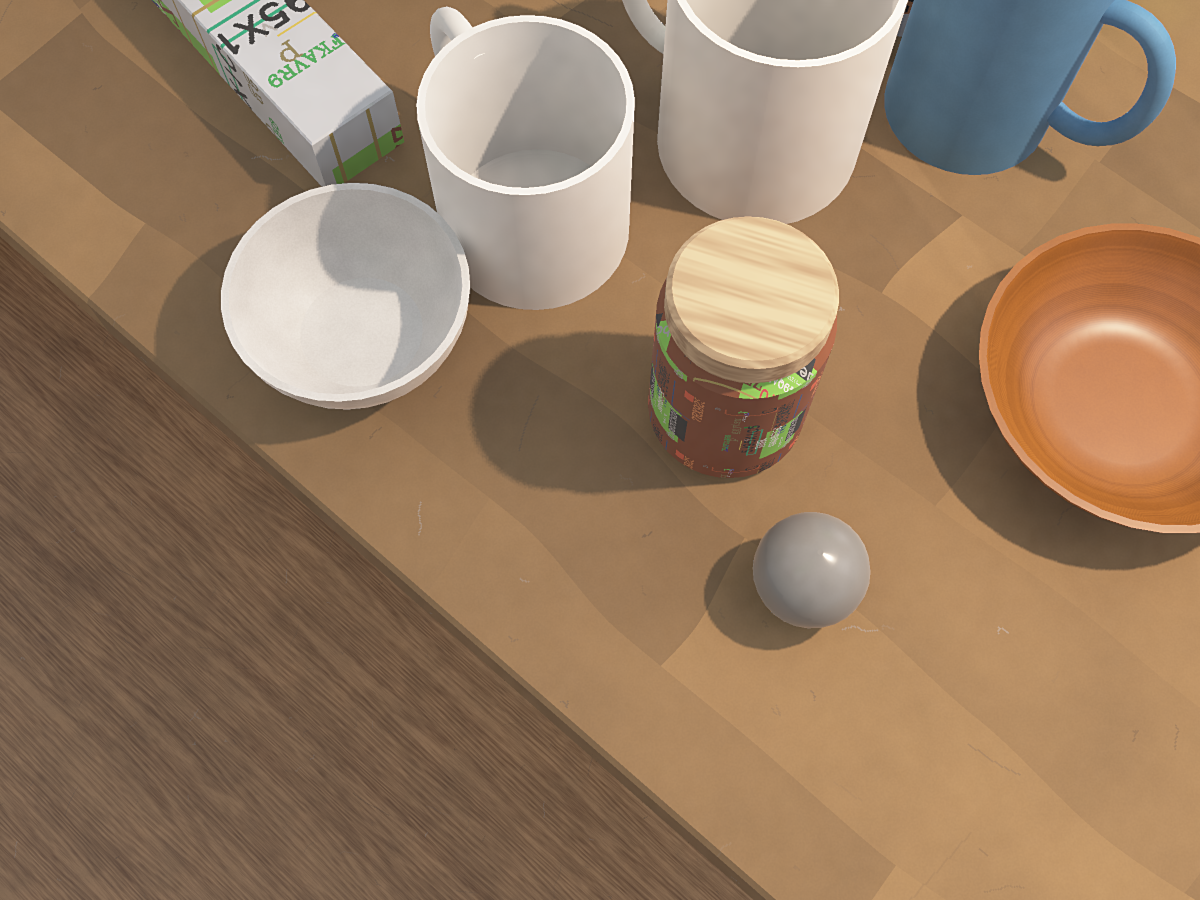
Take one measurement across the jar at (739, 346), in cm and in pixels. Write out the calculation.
True size: about 6.0 cm
Opposite edges: (656, 315), (820, 377)
Size in pixels = sqrt((820 - 656)^2 + (377 - 315)^2) = 175 px
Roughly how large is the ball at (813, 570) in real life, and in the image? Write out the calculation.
True size: about 4.1 cm
Opposite edges: (753, 570), (869, 570)
Size in pixels = 869 - 753 = 116 px
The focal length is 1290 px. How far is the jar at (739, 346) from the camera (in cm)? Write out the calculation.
Depth = focal length * true size / size in pixels = 1290 * 6.0 / 175 = 44.2 cm
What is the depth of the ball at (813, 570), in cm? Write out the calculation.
Depth = focal length * true size / size in pixels = 1290 * 4.1 / 116 = 45.6 cm
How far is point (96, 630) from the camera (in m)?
1.325
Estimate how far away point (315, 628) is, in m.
1.326
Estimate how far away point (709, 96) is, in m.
0.489
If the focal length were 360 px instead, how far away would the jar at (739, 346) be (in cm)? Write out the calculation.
Depth = focal length * true size / size in pixels = 360 * 6.0 / 175 = 12.3 cm
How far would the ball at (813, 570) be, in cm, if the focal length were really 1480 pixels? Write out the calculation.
Depth = focal length * true size / size in pixels = 1480 * 4.1 / 116 = 52.3 cm
